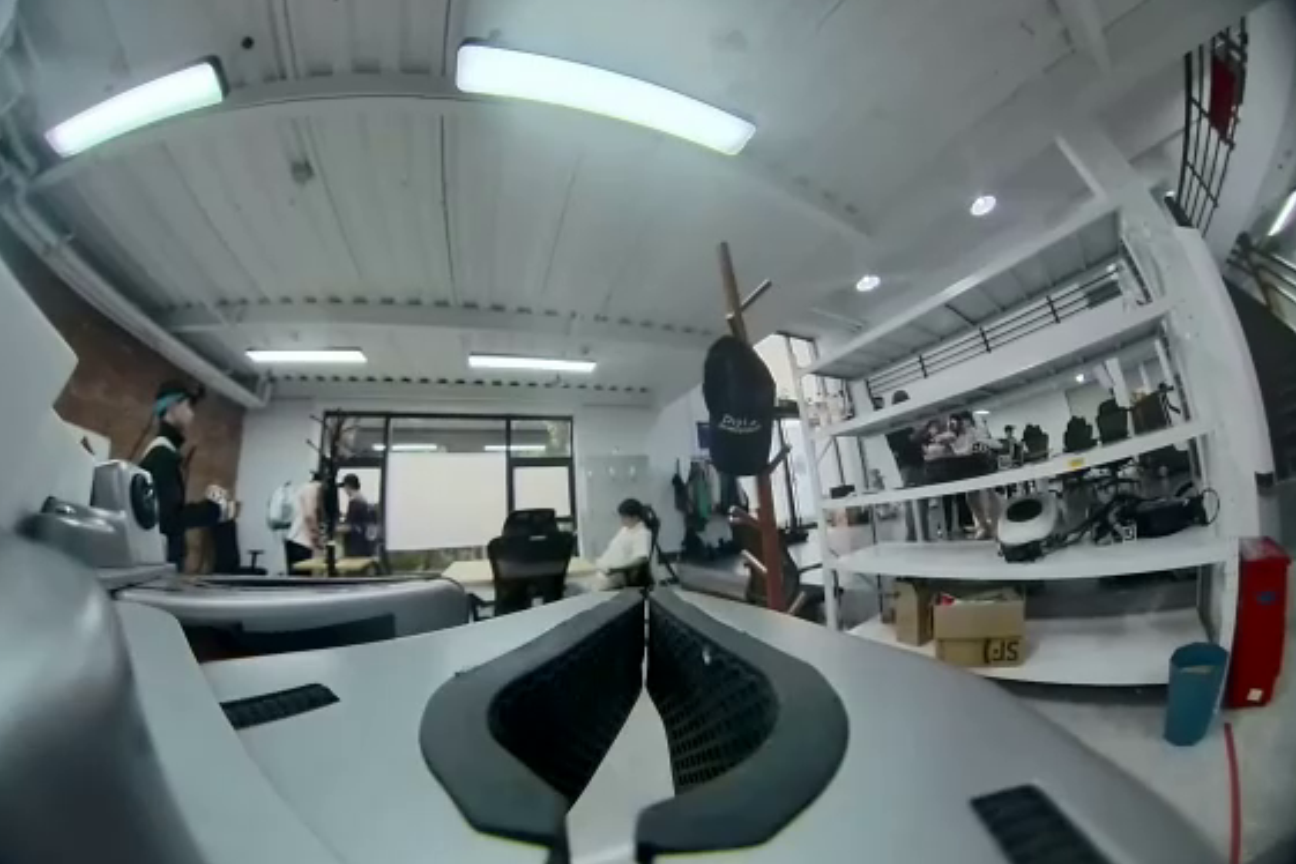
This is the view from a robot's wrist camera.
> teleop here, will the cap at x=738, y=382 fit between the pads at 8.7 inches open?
yes
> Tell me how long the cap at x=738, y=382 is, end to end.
It's 10.2 inches long.
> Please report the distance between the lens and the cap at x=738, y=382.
I'd estimate 25.0 inches.
